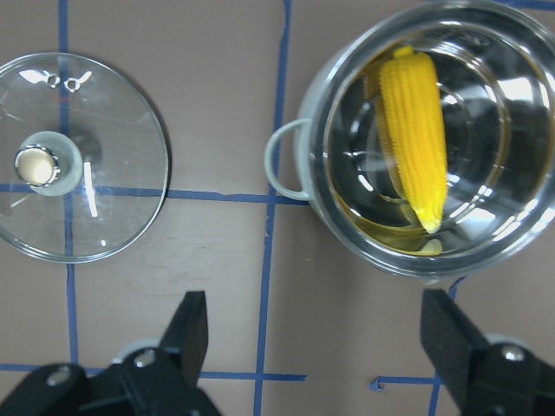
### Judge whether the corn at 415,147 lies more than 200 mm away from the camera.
yes

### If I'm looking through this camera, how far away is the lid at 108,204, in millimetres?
473 mm

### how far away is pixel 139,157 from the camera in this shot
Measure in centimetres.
46.3 cm

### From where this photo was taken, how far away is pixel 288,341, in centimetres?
51.7 cm

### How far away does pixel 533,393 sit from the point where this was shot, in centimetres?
8.8 cm

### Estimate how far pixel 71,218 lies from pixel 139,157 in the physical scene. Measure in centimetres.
11.1 cm

